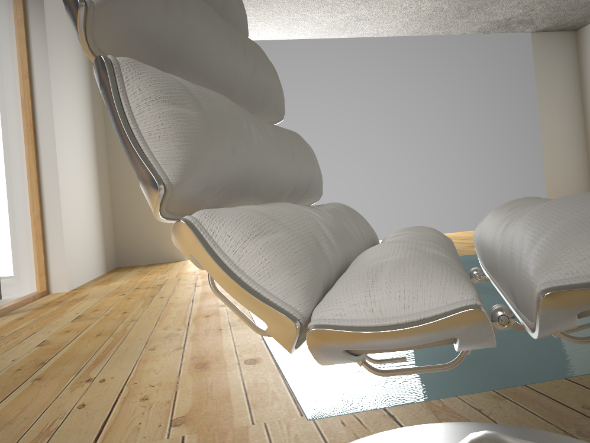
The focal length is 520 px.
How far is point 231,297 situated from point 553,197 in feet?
17.9

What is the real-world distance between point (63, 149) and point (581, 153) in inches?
243

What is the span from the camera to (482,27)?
6284 millimetres

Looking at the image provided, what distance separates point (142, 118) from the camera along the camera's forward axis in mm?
404

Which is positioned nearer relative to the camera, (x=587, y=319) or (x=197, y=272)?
(x=587, y=319)

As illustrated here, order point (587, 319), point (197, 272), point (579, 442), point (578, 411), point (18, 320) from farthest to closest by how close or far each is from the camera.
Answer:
point (197, 272) > point (18, 320) > point (587, 319) > point (578, 411) > point (579, 442)

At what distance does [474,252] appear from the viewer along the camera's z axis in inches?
149

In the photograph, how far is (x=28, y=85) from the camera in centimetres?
360

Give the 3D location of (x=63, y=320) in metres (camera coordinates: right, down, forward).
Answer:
(-1.07, 0.45, 2.44)

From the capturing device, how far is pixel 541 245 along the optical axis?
365 mm

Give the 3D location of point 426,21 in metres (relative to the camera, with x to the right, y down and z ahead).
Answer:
(1.50, -2.28, 5.91)

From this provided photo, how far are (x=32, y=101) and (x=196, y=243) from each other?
379 cm

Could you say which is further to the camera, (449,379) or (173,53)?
(449,379)

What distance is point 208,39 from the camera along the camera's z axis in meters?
0.58

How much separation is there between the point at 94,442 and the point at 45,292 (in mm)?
2926

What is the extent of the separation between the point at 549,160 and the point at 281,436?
6720mm

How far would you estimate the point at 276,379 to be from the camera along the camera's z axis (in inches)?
49.3

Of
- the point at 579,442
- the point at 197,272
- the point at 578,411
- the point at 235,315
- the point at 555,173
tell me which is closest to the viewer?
the point at 579,442

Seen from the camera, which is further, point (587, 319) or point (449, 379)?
point (587, 319)

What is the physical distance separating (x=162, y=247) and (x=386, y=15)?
3518mm

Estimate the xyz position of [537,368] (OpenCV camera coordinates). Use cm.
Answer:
(53, 32, 115)

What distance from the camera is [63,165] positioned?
3.83 m

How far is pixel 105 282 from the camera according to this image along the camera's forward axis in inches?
163
